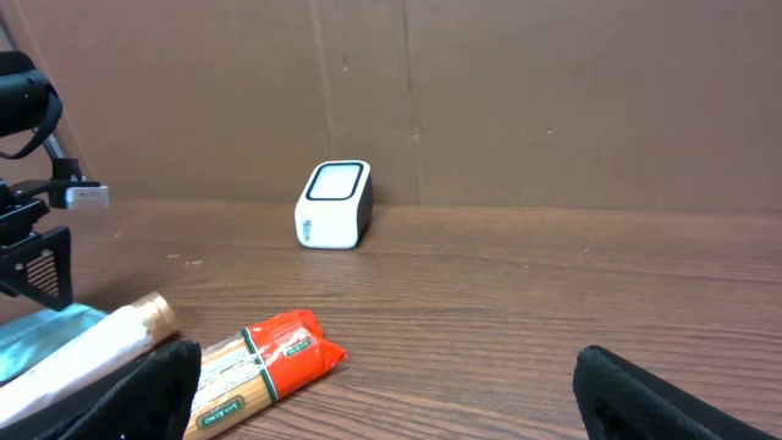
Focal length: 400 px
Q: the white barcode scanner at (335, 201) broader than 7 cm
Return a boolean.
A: true
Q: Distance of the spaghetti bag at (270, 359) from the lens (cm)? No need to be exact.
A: 32 cm
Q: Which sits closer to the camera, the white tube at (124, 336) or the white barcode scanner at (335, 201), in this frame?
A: the white tube
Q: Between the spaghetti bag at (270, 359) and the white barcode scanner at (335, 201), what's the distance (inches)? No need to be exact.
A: 10 in
